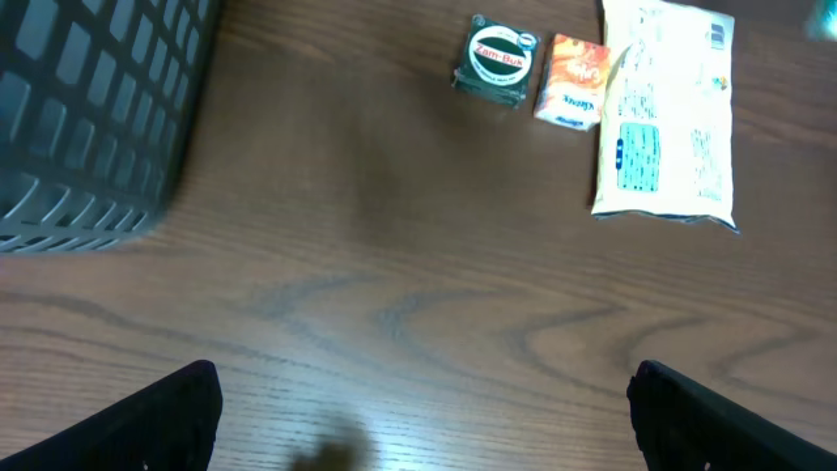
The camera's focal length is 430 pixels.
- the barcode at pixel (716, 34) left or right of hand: Right.
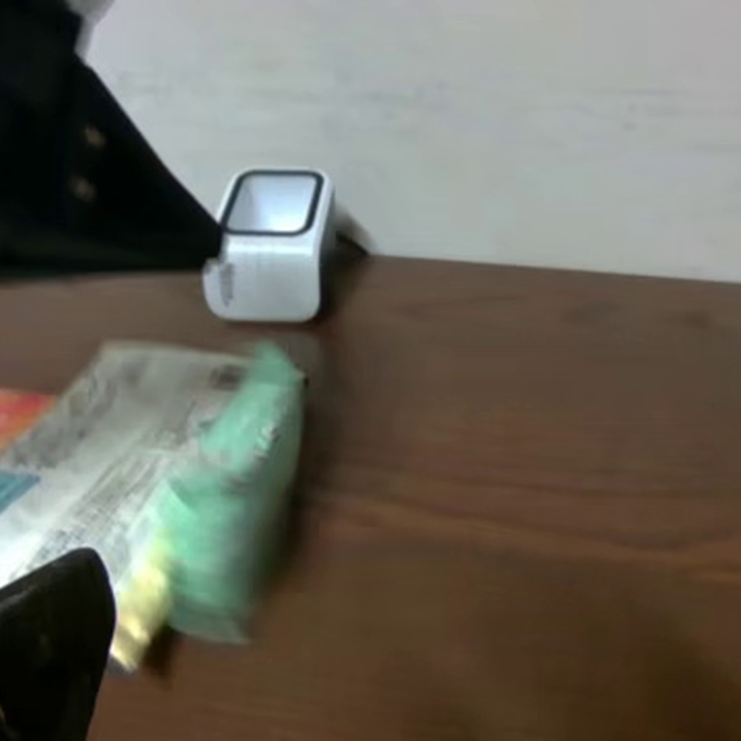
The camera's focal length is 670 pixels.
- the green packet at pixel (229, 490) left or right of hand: Left.
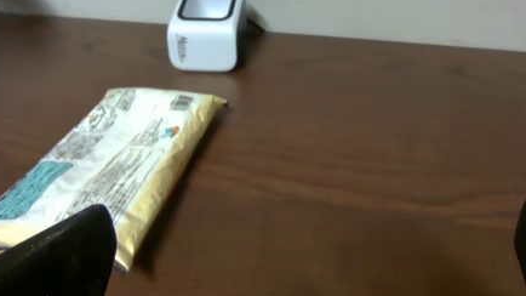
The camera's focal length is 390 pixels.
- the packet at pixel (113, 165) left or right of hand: Left.
